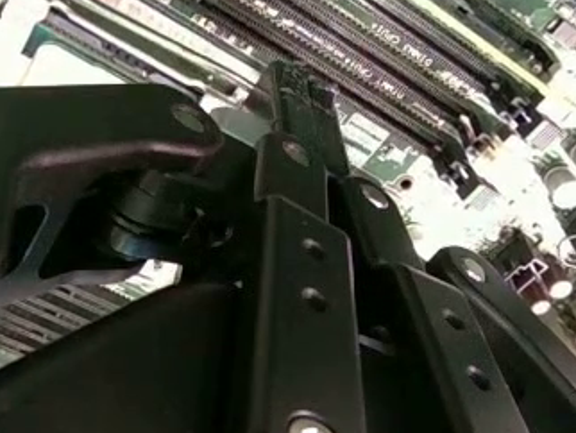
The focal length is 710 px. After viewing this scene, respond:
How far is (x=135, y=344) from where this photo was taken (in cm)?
7.7

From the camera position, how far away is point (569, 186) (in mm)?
188

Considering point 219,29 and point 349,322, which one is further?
point 219,29

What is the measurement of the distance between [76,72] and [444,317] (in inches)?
4.17

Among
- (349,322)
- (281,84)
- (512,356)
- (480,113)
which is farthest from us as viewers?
(480,113)

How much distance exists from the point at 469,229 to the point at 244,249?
11.9 centimetres

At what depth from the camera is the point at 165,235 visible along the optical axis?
0.116m

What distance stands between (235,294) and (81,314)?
13.7cm

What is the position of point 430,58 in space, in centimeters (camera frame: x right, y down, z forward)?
(3.4, -3.8, 17.3)

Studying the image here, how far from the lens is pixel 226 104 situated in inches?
6.81

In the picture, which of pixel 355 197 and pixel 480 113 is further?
pixel 480 113

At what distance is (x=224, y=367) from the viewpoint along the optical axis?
0.264ft

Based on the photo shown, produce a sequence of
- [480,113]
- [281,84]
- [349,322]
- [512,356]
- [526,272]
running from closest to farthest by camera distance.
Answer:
[349,322], [512,356], [281,84], [480,113], [526,272]

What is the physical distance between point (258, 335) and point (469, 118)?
116 mm

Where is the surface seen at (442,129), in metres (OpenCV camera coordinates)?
(0.039, -0.022, 0.183)

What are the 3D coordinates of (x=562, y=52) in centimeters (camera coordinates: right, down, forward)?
(6.5, -3.9, 17.5)

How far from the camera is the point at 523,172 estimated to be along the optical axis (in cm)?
19.5

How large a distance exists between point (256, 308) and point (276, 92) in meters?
0.081

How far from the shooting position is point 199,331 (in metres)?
0.084

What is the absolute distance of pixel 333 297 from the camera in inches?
3.62

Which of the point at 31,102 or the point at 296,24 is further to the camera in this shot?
the point at 296,24

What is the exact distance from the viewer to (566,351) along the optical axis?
0.120 meters
